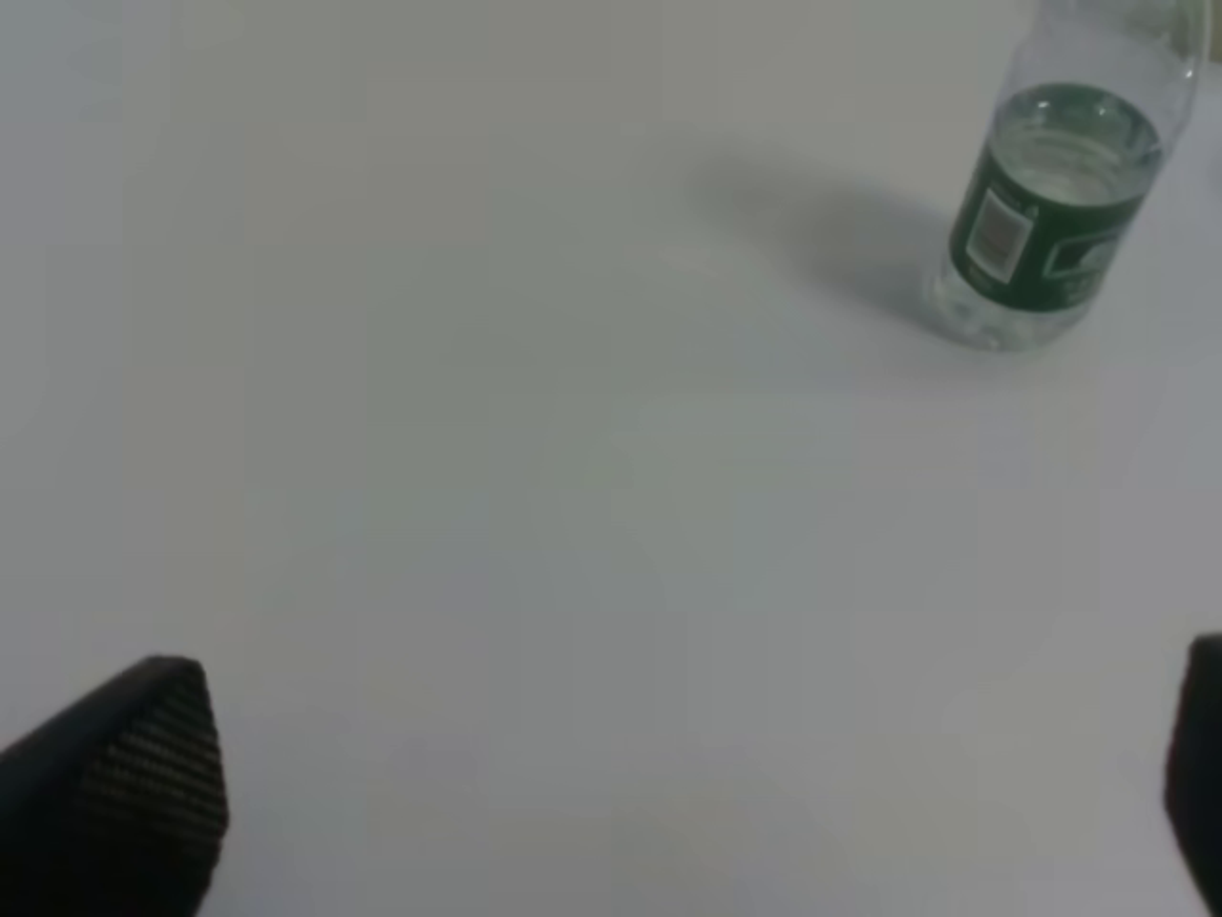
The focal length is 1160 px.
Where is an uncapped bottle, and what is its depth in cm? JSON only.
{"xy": [1041, 213], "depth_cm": 36.3}
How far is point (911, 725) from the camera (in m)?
0.33
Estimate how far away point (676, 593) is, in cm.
35.7
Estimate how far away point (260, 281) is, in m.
0.44
